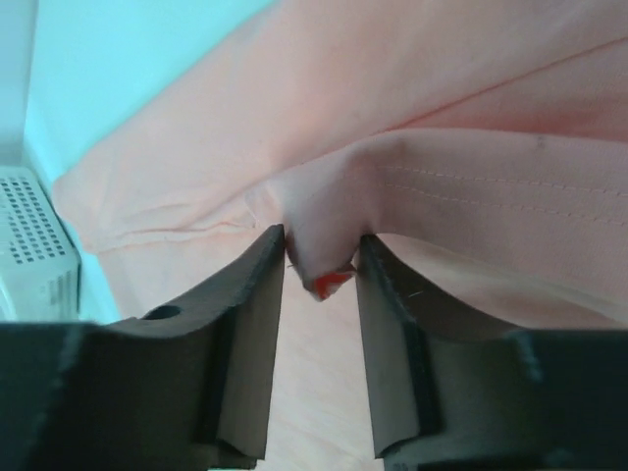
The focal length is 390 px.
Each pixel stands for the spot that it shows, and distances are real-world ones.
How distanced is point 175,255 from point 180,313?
275mm

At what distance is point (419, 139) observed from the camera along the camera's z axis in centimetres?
13.8

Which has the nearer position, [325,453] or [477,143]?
[477,143]

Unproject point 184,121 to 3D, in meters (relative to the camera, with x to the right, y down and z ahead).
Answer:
(-0.090, -0.079, 0.258)

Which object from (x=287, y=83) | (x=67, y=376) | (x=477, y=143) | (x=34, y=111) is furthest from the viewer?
(x=34, y=111)

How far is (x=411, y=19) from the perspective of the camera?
0.140 m

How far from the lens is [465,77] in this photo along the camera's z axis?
0.130 metres

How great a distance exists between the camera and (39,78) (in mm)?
420

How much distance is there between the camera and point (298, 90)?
0.184 m

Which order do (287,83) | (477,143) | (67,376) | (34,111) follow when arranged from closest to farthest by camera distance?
(67,376), (477,143), (287,83), (34,111)

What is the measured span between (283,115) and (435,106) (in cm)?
8.4

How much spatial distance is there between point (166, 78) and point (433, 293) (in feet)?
0.837

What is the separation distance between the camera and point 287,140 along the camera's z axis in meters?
0.200

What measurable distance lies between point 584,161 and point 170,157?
0.843 feet

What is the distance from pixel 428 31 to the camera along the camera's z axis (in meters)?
0.137

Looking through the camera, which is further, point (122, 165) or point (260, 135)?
point (122, 165)

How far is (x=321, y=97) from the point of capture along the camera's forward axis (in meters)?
0.178

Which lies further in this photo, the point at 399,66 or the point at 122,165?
the point at 122,165

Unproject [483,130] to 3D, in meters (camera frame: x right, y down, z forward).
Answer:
(0.056, -0.036, 0.129)

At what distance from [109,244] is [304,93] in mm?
339

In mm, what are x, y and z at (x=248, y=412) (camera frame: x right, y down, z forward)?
(-16, 40, 87)

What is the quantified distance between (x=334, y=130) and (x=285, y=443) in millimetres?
207

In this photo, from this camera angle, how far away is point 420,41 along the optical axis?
140 mm
